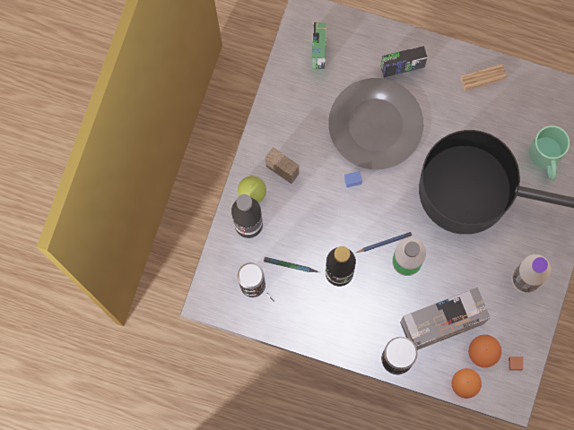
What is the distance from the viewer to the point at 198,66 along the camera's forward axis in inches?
137.18

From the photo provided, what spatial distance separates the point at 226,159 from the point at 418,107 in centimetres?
76.4

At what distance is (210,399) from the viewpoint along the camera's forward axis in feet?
11.687

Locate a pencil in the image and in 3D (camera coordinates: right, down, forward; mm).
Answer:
[385,242], at (205, 57, 3008)

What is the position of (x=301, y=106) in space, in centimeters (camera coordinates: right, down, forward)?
(3.2, -23.3, 307.8)

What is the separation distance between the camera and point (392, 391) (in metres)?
3.561

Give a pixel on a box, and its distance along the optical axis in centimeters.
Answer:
(404, 61), 302.0 centimeters

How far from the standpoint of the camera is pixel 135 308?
3610mm

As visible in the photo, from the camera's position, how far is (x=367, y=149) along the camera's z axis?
305.3 centimetres

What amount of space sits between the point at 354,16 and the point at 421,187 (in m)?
0.431

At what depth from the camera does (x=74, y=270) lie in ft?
9.230

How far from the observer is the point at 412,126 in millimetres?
3055

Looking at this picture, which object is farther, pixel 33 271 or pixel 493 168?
pixel 33 271

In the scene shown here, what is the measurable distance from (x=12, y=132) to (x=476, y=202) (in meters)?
1.310

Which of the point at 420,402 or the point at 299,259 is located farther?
the point at 420,402

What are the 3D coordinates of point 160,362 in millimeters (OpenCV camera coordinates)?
(-316, 367, 3582)

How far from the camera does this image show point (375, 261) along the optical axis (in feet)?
9.874

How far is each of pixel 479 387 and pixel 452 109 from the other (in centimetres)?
59.7

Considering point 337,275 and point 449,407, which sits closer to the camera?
point 337,275
